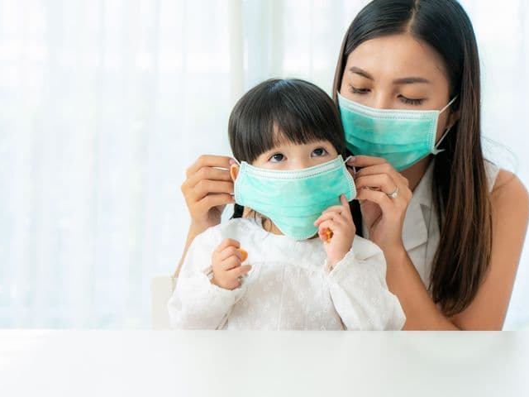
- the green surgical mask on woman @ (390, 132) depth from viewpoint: 1.48 metres
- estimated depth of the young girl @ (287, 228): 1.36 metres
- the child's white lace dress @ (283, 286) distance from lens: 1.33 metres
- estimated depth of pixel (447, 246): 1.53 metres
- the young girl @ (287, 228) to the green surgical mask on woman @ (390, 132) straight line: 0.24 metres
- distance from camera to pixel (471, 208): 1.52 metres
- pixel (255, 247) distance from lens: 1.38 metres
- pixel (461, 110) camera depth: 1.53 metres
